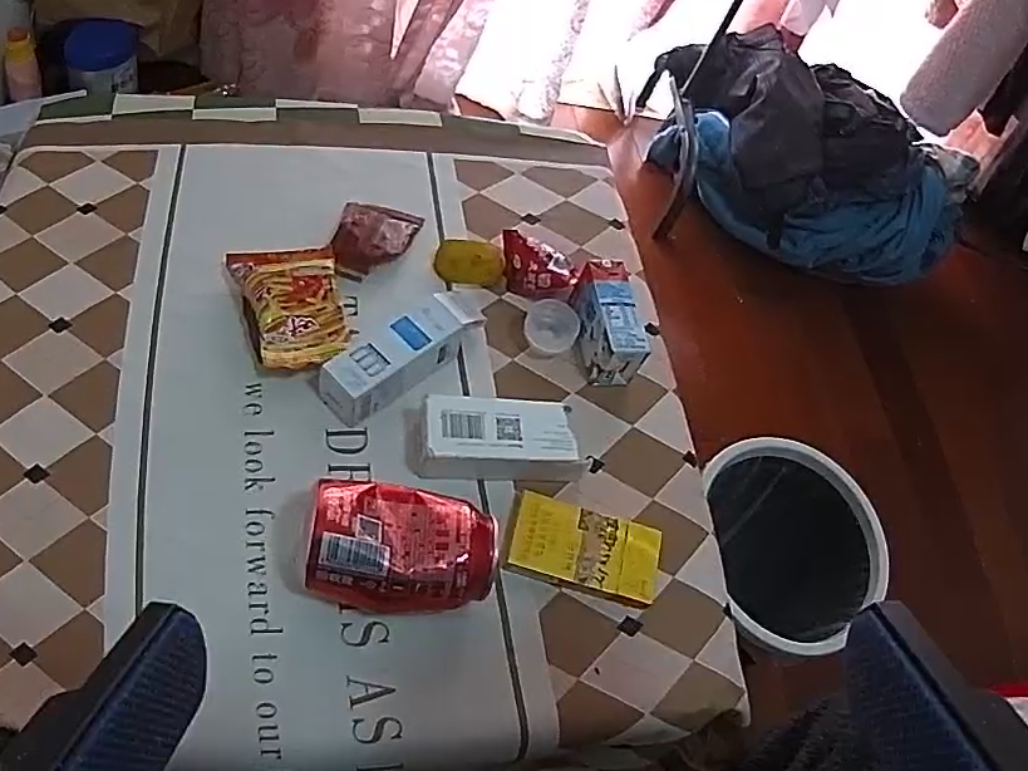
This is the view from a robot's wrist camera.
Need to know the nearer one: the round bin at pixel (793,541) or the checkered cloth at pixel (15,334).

checkered cloth

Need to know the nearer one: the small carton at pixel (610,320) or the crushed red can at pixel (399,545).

crushed red can

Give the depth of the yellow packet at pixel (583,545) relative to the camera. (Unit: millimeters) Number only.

496

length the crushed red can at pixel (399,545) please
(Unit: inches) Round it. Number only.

4

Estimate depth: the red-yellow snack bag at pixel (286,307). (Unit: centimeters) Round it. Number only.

53

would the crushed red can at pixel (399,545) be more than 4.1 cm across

yes

